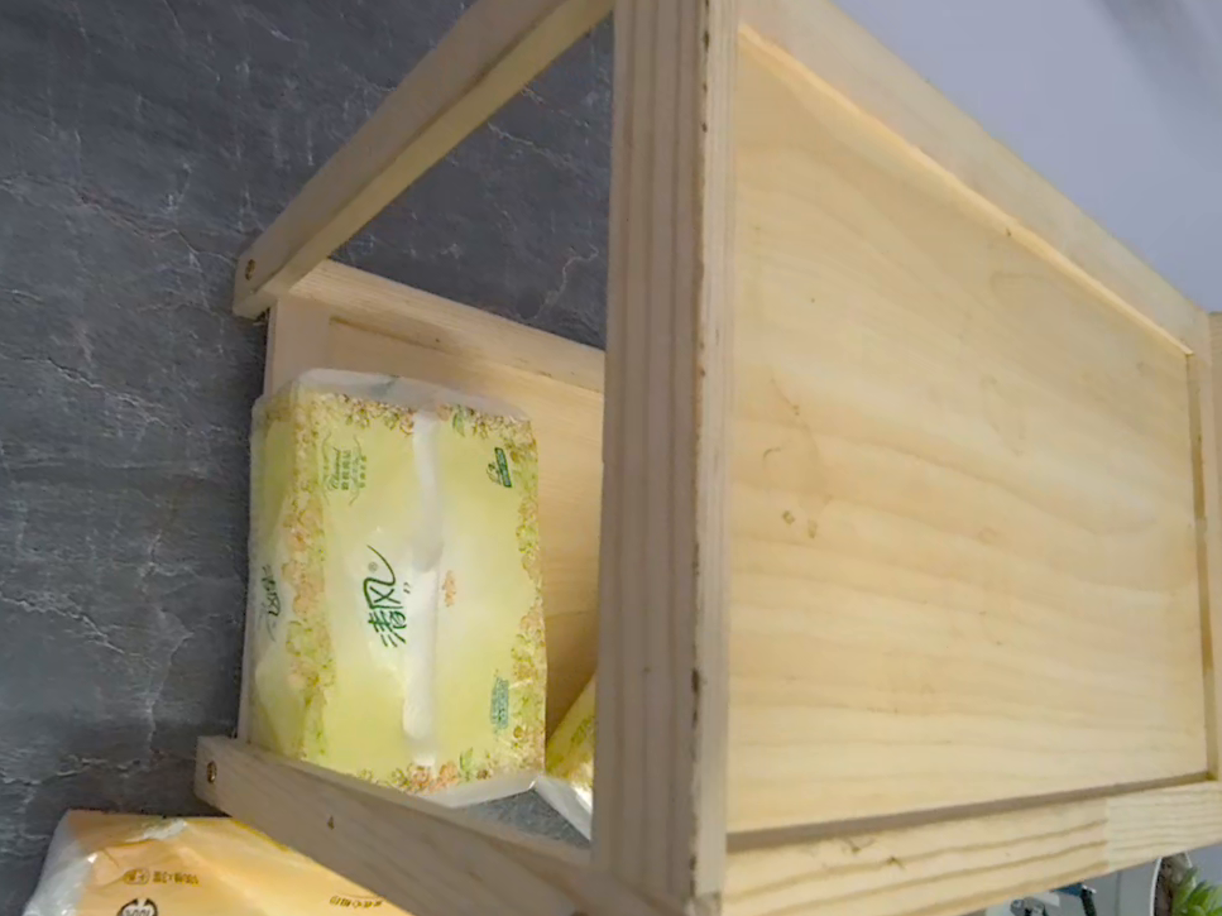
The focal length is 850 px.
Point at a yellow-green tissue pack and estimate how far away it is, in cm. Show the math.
Pixel: (399, 615)
Endpoints: (250, 583), (539, 590)
Apparent span = √((539 - 250)² + (590 - 583)²) = 289 px
Real span ≈ 9.8 cm
Distance from the camera = focal length · real span / apparent span = 850 · 9.8 / 289 = 28.8 cm
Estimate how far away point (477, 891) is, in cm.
15.4
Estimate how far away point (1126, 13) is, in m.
0.438
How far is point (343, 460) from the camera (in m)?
0.266
